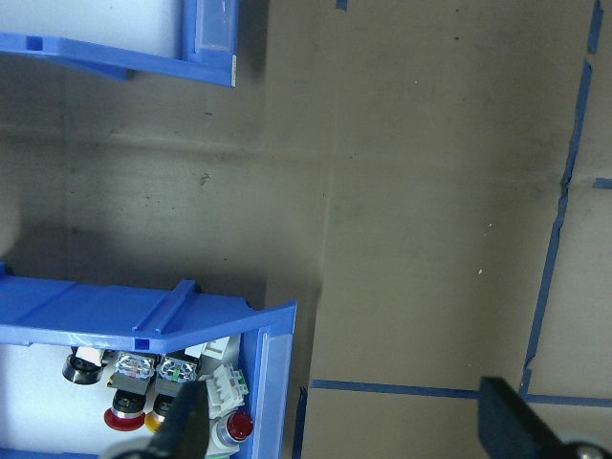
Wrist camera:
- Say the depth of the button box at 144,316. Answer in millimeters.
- The button box at 144,316 sits about 360 millimeters away.
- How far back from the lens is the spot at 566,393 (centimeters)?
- I'd say 48.3 centimeters.
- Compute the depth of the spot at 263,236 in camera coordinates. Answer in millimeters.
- About 441 millimeters from the camera.
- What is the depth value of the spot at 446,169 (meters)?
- Close to 0.432 meters.
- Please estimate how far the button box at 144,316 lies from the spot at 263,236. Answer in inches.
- 5.3 inches or so.
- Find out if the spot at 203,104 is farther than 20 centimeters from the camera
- Yes.
